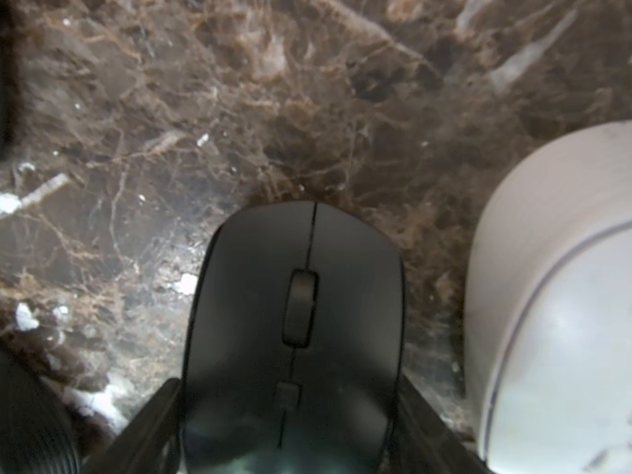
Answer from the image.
Prompt: Would rotating the camera to the right push the white mouse seen at (601,303) further from the centre of view?
Response: no

Prompt: Switching this landscape shot to portrait by rotating it 90 degrees to the left, is the black mouse seen at (294,303) below or above the white mouse seen at (601,303)?
Response: below

